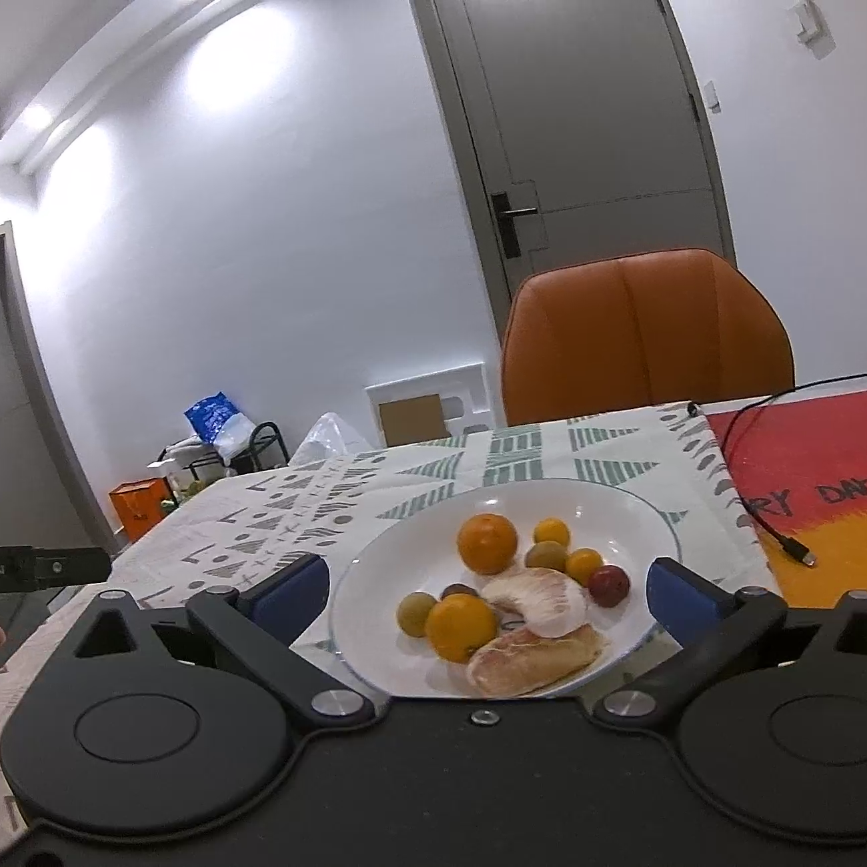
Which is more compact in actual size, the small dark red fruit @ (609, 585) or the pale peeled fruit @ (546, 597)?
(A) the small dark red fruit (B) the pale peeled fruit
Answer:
(A)
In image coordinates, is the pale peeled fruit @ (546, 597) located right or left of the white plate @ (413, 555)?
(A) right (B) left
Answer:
(A)
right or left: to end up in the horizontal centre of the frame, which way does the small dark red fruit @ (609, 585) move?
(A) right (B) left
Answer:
(B)
